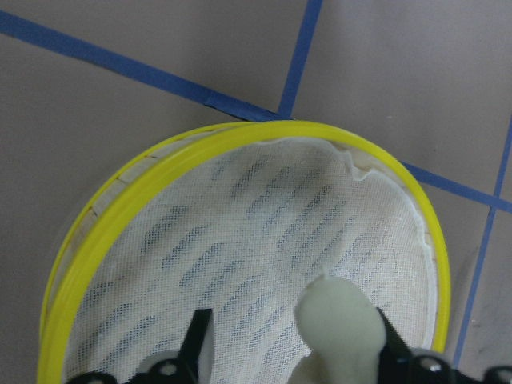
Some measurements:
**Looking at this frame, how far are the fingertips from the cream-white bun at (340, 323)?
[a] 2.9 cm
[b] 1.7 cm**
[a]

